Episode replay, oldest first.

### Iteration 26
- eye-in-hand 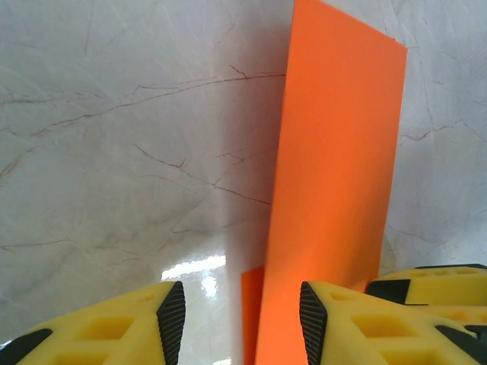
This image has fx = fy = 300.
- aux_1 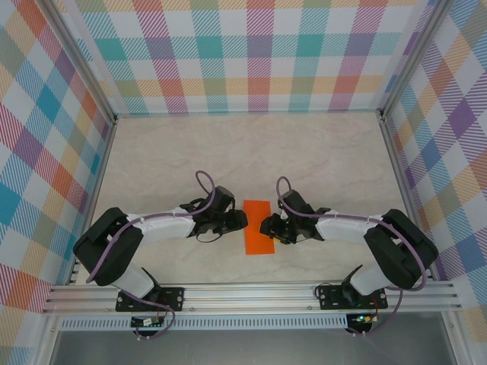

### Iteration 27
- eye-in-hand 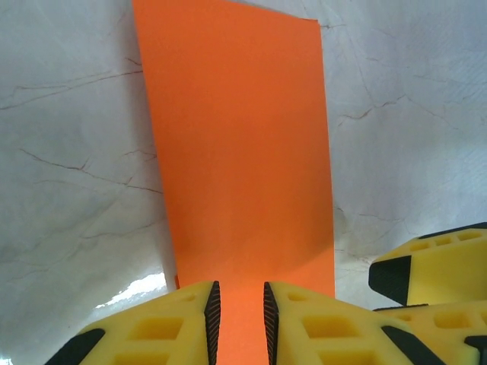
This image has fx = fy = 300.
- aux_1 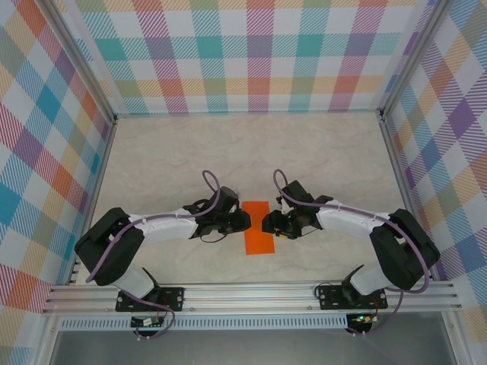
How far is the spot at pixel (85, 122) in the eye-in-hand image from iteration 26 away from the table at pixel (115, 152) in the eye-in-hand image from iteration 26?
It comes to 1.1 cm.
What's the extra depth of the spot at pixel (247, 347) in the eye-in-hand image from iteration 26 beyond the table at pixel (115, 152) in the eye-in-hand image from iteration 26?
Close to 4.0 cm.
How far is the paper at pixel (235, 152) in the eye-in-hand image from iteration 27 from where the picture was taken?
Approximately 12.3 cm.
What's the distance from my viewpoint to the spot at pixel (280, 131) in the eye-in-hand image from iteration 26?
That's 10.9 cm.
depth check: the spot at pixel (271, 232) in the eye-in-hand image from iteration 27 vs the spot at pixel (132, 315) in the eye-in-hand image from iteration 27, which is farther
Probably the spot at pixel (271, 232) in the eye-in-hand image from iteration 27.
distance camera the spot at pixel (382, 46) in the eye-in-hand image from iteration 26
It's about 13.0 cm away.
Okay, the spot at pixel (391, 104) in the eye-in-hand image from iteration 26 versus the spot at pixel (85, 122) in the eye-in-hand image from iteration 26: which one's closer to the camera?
The nearer one is the spot at pixel (85, 122) in the eye-in-hand image from iteration 26.
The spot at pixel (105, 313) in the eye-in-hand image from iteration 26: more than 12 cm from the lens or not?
no
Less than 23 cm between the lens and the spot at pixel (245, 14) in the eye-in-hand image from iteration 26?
yes
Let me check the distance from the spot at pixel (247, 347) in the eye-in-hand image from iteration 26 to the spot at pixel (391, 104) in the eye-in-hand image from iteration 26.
Around 13.0 cm.
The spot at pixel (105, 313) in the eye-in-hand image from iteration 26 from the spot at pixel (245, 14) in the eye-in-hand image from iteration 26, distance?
10.0 cm or so.
